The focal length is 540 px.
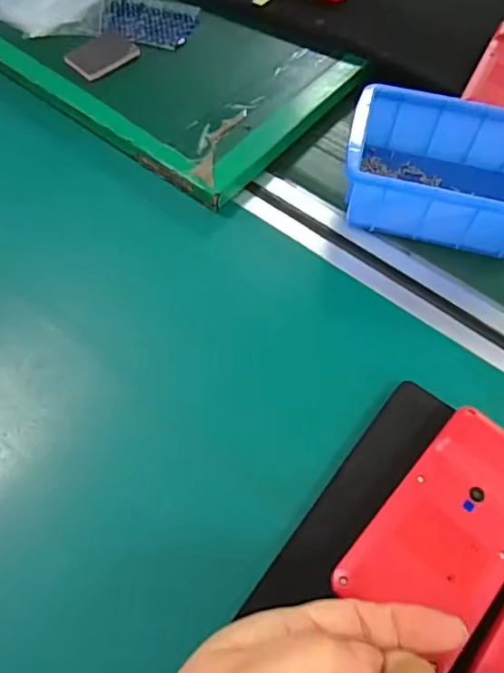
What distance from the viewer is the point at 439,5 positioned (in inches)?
18.57

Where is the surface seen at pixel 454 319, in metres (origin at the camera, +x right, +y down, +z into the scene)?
(0.136, -0.011, 0.360)

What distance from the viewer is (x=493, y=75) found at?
1.435ft

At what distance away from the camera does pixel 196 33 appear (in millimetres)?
463

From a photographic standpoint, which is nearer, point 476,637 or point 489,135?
point 476,637

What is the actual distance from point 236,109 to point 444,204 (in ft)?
0.58

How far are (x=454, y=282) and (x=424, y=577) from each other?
202 millimetres

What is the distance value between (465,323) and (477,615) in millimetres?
179

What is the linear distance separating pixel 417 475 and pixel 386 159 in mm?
247

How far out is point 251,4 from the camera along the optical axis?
1.548 ft

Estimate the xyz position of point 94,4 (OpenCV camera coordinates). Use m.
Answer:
(-0.139, -0.293, 0.474)

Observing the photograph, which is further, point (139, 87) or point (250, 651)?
point (139, 87)

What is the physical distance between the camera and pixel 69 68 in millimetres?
433

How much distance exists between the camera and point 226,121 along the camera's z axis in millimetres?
410

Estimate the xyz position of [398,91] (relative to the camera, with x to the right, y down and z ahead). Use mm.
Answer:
(105, -176, 383)

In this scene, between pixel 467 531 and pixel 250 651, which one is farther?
pixel 467 531

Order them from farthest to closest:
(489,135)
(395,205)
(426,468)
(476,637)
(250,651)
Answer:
(489,135), (395,205), (426,468), (476,637), (250,651)

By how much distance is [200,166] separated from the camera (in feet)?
1.27

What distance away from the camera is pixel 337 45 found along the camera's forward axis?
454 mm

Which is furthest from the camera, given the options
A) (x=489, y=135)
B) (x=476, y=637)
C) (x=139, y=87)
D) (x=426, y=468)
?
(x=139, y=87)

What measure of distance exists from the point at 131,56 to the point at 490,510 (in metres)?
0.42

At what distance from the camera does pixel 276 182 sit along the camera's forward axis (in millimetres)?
410

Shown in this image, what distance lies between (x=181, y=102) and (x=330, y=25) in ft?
0.51
